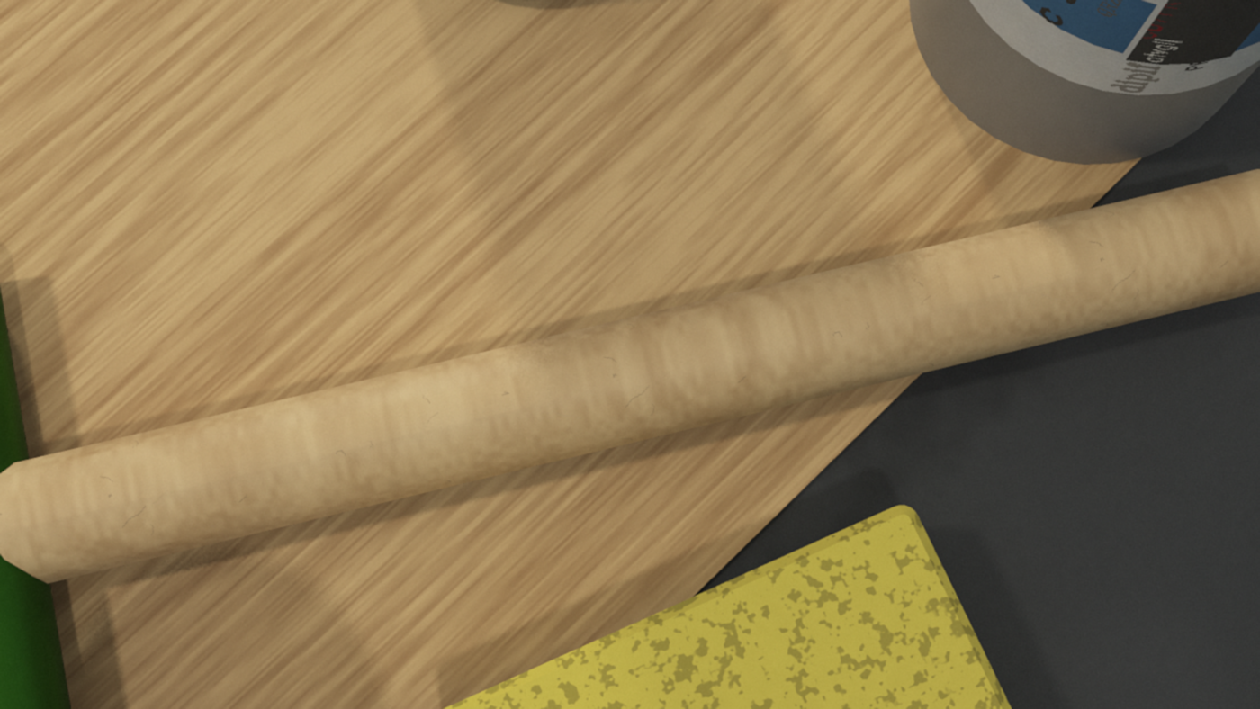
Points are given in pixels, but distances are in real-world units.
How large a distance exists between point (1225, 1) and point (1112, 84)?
0.129ft

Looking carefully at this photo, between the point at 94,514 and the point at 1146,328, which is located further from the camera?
the point at 1146,328

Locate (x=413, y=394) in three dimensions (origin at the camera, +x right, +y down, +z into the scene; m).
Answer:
(-0.042, 0.008, 0.334)

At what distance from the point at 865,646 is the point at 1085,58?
0.117m

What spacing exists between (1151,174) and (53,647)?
24.6cm

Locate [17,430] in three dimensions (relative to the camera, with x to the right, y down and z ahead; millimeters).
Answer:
(-121, 15, 342)

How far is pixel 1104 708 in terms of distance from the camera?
347 mm

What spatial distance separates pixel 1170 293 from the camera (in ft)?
1.128

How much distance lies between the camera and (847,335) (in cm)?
33.7

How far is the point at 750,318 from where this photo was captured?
1.108ft

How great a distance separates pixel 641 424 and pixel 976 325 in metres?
0.069

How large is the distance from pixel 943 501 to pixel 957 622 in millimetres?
44

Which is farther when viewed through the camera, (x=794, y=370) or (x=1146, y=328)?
(x=1146, y=328)

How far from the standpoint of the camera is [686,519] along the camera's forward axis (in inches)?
13.92

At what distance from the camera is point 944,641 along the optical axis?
0.316m

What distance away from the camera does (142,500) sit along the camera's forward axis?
0.329 meters

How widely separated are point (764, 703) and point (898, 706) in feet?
0.080

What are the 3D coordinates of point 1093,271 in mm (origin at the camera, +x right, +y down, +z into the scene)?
(91, -16, 340)

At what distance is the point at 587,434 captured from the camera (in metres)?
0.337

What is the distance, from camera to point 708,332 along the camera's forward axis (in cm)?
33.7
